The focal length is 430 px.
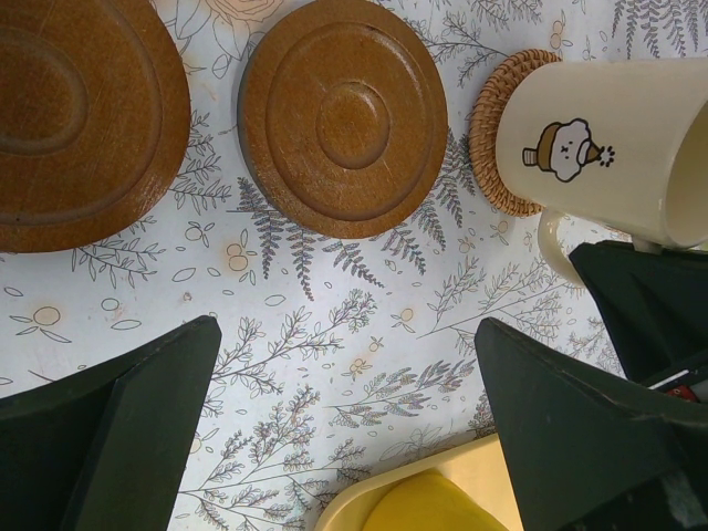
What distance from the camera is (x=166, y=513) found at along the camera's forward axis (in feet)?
0.36

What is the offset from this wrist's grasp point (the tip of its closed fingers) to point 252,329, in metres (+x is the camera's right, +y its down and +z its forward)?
(-0.047, 0.010, 0.062)

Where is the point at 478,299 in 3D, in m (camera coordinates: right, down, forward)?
(0.080, 0.018, 0.282)

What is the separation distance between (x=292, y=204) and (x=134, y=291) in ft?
0.26

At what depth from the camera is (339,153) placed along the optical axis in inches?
8.15

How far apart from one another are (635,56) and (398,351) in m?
0.27

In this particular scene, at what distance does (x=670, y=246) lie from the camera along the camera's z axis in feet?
0.63

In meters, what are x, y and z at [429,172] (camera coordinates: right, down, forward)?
(0.039, -0.053, 0.229)

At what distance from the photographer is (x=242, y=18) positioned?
0.18m

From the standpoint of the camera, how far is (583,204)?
21.3cm

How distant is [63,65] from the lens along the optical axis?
0.15 m

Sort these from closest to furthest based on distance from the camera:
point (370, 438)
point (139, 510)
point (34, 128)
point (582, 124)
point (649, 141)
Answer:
point (139, 510) < point (34, 128) < point (649, 141) < point (582, 124) < point (370, 438)

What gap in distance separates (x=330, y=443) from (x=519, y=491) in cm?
15.3

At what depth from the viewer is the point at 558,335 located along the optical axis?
33.3 centimetres

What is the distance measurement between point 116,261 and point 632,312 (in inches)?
9.45

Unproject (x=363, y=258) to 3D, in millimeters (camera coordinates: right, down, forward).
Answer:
(4, -7, 234)

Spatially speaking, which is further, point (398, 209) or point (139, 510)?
point (398, 209)

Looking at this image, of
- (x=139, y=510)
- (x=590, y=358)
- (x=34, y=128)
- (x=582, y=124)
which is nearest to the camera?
(x=139, y=510)

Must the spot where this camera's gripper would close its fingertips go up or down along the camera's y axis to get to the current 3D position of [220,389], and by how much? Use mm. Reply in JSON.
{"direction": "down", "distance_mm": 39}

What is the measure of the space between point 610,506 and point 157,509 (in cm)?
10.0

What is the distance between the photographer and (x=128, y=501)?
0.301 feet

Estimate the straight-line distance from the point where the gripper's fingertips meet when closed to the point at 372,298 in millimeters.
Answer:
93

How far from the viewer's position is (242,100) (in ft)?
0.58

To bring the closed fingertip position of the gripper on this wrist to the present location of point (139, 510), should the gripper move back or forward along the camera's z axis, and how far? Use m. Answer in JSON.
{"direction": "back", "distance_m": 0.053}

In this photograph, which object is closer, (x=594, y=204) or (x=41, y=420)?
(x=41, y=420)

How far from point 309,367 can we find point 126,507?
143mm

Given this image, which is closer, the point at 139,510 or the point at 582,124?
the point at 139,510
